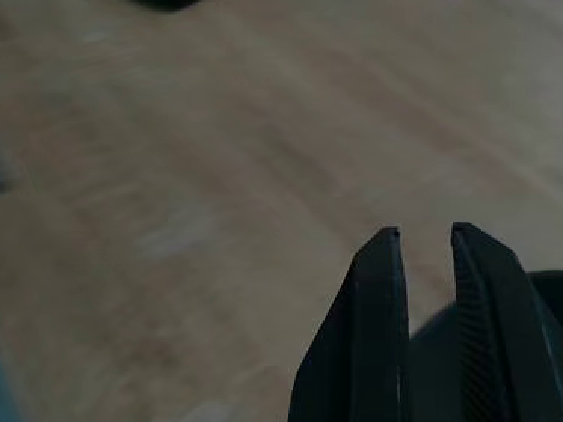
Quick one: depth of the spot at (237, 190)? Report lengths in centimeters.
29.0cm.
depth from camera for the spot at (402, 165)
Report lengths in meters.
0.308m.
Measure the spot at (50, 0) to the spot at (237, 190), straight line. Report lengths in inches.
9.2in.
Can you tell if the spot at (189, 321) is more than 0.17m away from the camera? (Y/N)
Y.
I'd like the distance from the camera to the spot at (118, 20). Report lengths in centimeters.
41.0cm.
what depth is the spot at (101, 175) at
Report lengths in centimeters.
29.4cm.
